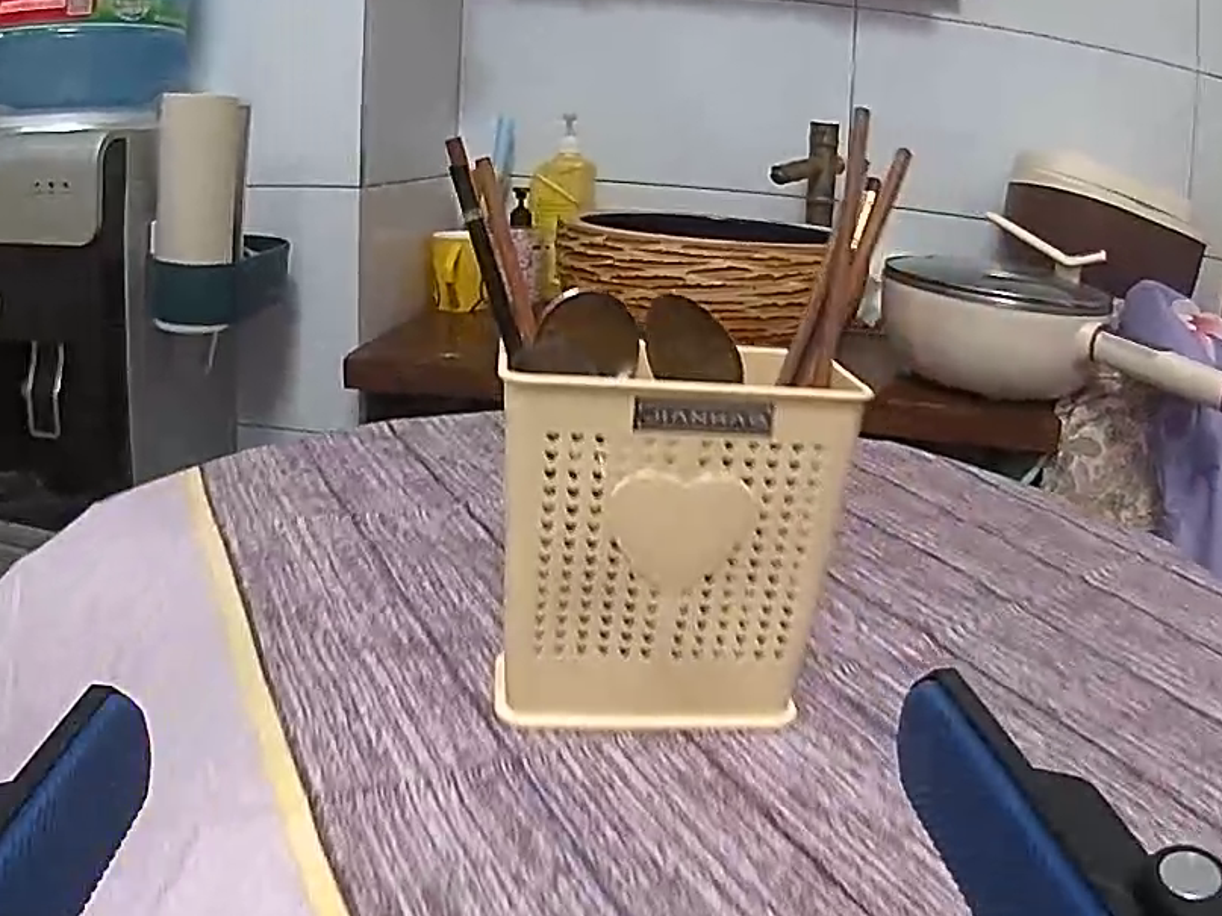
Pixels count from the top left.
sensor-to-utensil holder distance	352 mm.
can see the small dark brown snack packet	No.
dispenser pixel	<5, 309>
